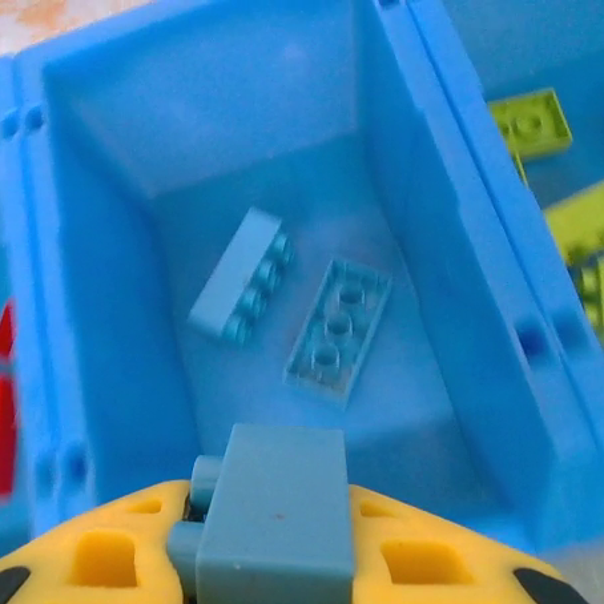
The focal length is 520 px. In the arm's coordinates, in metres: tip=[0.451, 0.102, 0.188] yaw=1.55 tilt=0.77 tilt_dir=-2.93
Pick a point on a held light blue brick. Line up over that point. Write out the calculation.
Held light blue brick: pixel (270, 532)
Spot straight below the gripper: (344, 486)
Error right in the picture ≈ 0.007 m, after correcting for the viewing angle (in raw pixels, the point is left of the landing spot)
Error up in the picture ≈ -0.001 m
Picture right, in the arm's axes = (cos(yaw), sin(yaw)) = (cos(1.55), sin(1.55)) = (0.021, 1.000)
Picture up, in the arm's axes = (-sin(yaw), cos(yaw)) = (-1.000, 0.021)
Move = error right * picture right + error up * picture up = 0.007 * (0.021, 1.000) + (-0.001) * (-1.000, 0.021) = (0.001, 0.007) m
New position = tip + move = (0.451, 0.102) + (0.001, 0.007) = (0.452, 0.109) m
Length of the move = sqrt(0.001^2 + 0.007^2) = 0.007 m
Lined up already (within 0.02 m)? 0.007 < 0.02, so yes
